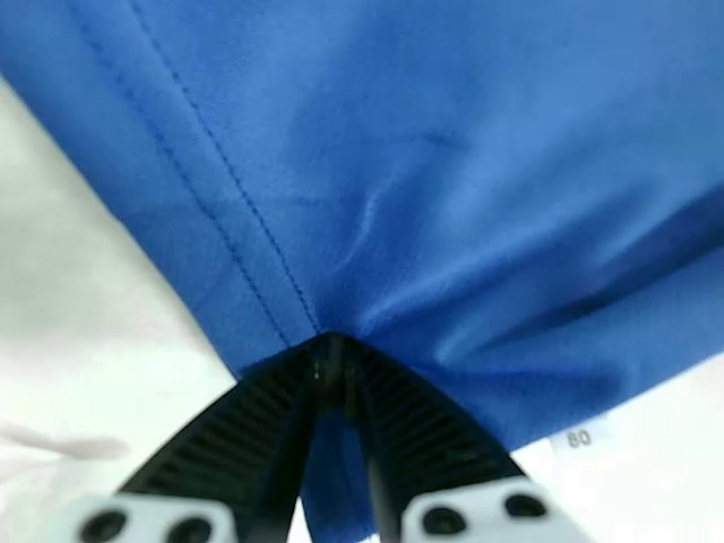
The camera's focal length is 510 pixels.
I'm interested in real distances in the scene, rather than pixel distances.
Measured point to point, the point at (385, 67) and the point at (432, 32) are 1 cm apart.
Weighing the point at (74, 429) against the point at (432, 32) for camera distance, the nearer is the point at (432, 32).
In the comparison between the point at (454, 380) and the point at (199, 165), the closer to the camera is the point at (199, 165).
The Euclidean distance from the point at (336, 401) to the point at (199, 165) measures 6 cm.
The Euclidean distance from the point at (635, 143) to the point at (454, 380) measures 7 cm.
The camera is separated from the point at (635, 143) by 11 cm.
